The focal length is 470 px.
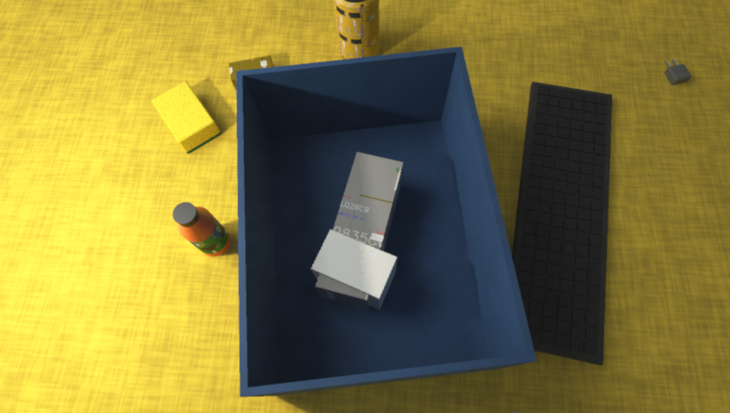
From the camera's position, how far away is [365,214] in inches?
24.88

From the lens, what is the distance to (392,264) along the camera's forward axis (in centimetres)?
59.6

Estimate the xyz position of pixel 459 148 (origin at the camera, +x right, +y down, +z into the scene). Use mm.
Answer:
(134, -83, 666)

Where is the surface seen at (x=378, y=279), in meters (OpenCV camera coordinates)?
(0.017, 0.092, 0.590)

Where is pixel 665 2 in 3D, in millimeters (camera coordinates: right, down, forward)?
(551, -375, 855)

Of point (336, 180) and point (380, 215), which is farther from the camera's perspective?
point (336, 180)

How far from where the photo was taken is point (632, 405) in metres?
0.608

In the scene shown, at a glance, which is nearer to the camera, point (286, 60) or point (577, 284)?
point (577, 284)

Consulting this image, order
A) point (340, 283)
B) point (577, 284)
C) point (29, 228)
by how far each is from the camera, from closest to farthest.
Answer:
point (340, 283) < point (577, 284) < point (29, 228)

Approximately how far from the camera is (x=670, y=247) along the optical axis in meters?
0.684

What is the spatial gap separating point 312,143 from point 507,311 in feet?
1.339

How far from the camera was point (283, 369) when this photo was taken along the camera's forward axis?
2.076ft

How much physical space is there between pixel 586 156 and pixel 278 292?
0.513 meters

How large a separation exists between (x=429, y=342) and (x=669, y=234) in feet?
1.292

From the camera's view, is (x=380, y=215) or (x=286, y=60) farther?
(x=286, y=60)

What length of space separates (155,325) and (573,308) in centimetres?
58.5

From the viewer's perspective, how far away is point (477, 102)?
2.578ft

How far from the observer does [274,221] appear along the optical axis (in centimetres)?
71.3

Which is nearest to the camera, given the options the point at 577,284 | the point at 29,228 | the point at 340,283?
the point at 340,283

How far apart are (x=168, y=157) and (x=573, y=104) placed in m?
0.667

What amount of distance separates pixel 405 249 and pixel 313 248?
13.6cm

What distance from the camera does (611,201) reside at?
713 millimetres

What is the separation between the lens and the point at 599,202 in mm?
695
